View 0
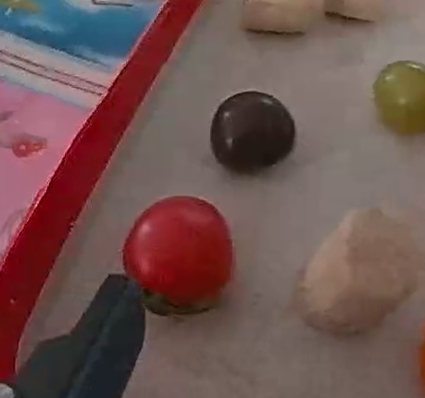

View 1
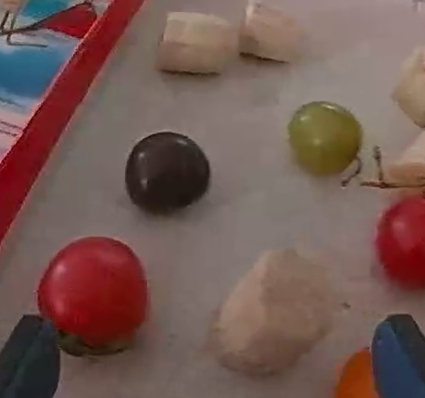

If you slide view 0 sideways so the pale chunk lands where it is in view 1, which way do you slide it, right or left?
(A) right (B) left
B
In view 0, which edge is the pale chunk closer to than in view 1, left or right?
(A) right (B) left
A
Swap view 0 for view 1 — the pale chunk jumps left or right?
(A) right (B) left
B
